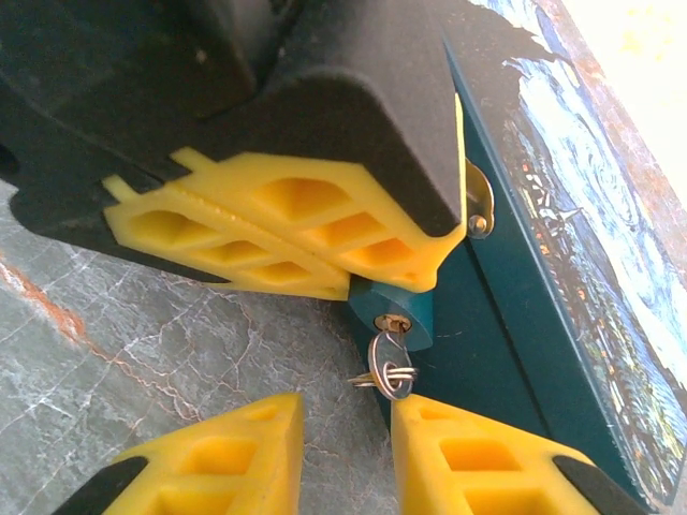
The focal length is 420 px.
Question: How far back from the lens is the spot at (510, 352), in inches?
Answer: 4.3

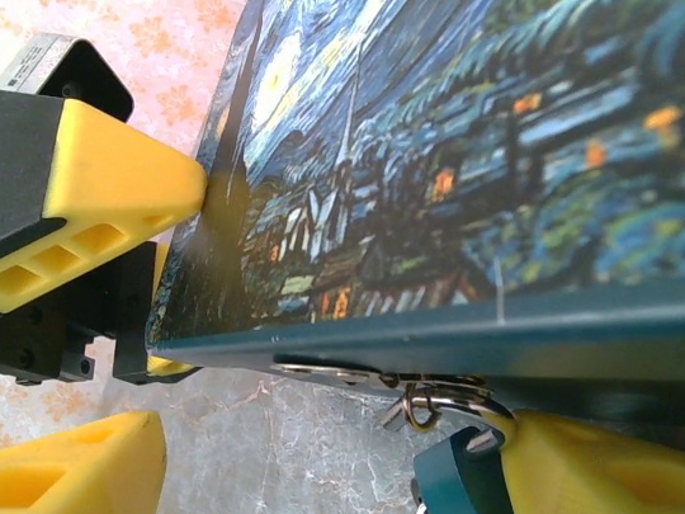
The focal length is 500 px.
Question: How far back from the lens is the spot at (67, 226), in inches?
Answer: 4.5

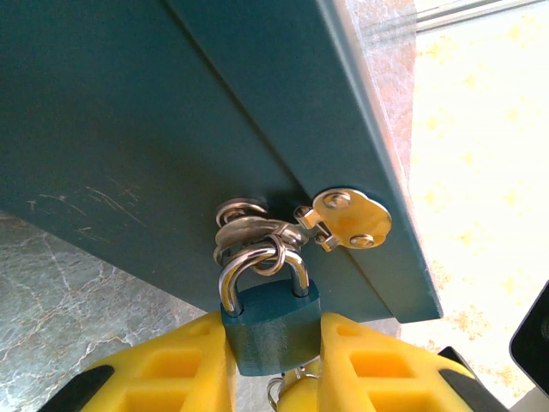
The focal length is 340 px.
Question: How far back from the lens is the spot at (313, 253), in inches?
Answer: 3.7

